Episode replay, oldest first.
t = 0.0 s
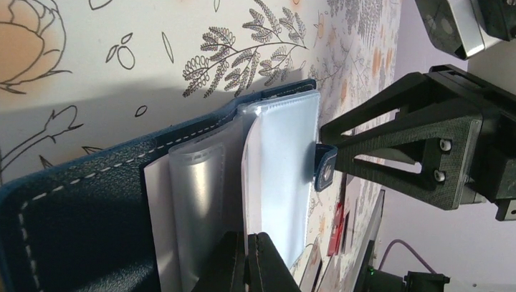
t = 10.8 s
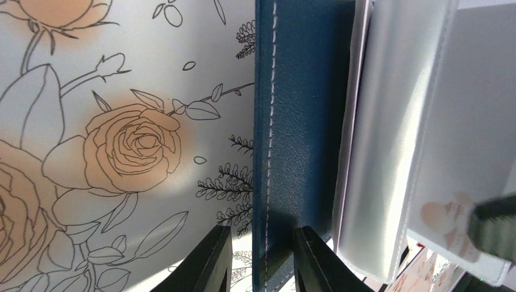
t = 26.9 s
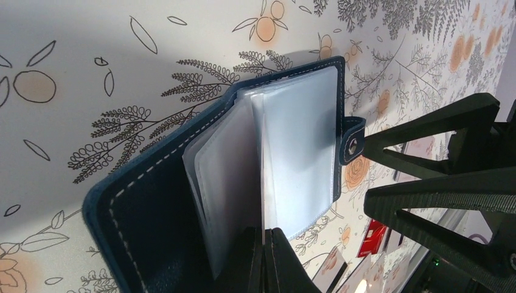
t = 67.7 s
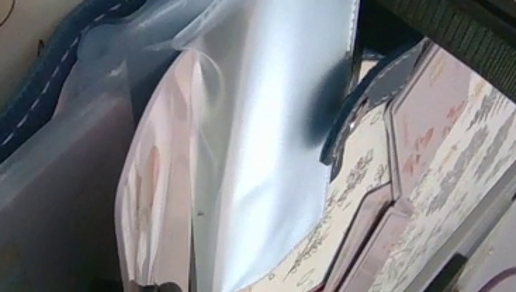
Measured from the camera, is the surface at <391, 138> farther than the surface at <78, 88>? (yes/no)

yes

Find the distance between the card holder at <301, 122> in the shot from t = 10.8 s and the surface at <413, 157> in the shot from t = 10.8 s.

1.4 inches

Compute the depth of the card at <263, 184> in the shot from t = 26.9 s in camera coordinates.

4.6 inches

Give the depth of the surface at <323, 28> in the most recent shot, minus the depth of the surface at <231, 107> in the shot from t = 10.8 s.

1.4 inches

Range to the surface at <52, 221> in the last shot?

3.4 inches

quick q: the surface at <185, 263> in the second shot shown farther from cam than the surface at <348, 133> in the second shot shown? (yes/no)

no

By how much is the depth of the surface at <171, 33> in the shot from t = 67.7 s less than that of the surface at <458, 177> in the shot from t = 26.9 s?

1.1 inches

